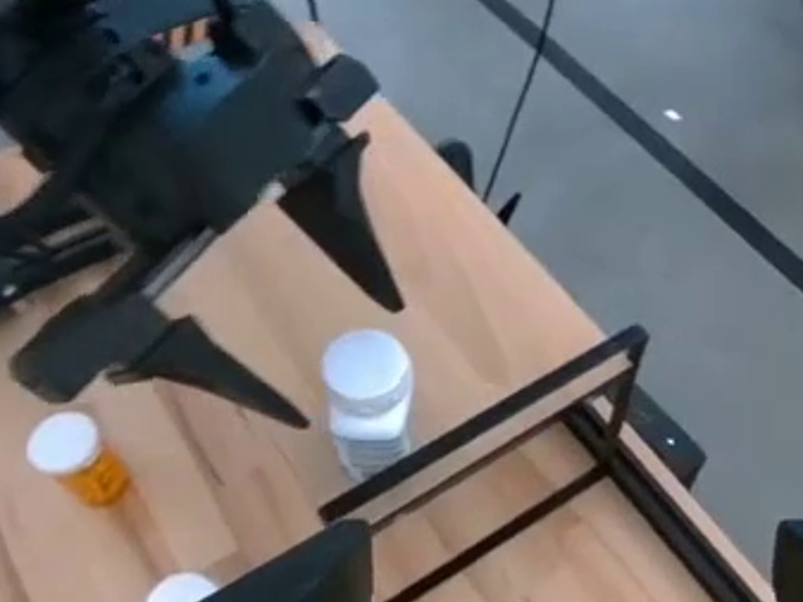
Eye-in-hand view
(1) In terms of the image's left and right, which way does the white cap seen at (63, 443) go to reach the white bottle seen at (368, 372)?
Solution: Right
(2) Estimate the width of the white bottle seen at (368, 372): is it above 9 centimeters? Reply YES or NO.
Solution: NO
